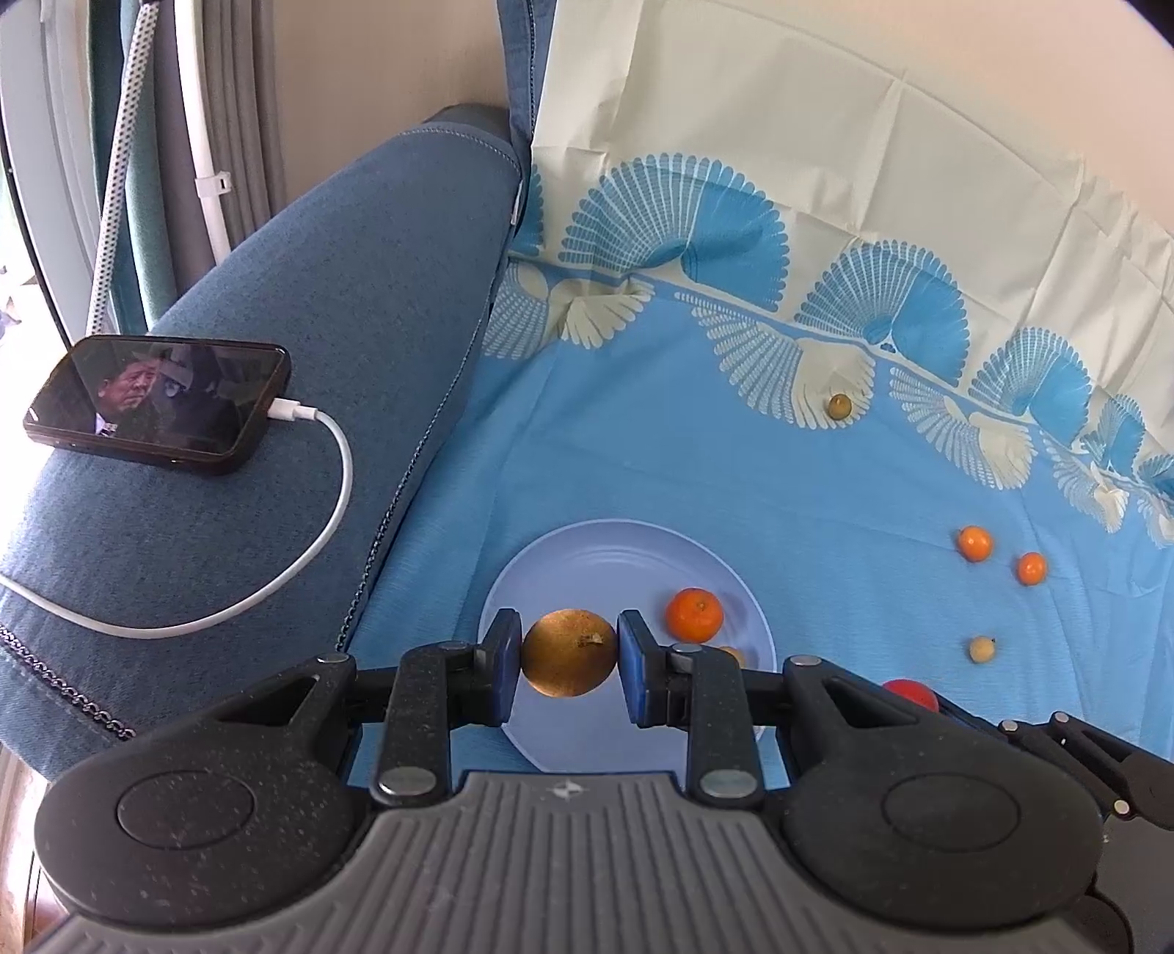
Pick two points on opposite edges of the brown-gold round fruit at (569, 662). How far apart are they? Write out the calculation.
True span ≈ 2.2 cm
Edge pixels: (569, 609), (569, 697)
Span in the image = 697 - 609 = 88 px
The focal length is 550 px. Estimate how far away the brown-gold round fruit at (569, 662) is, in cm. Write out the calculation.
Distance from the camera = focal length × true span / span in the image = 550 × 2.2 / 88 = 13.8 cm
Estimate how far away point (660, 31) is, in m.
0.405
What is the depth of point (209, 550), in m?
0.186
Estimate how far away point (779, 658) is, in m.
0.356
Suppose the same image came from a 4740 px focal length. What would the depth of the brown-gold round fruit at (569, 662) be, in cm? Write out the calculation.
Distance from the camera = focal length × true span / span in the image = 4740 × 2.2 / 88 = 118.5 cm
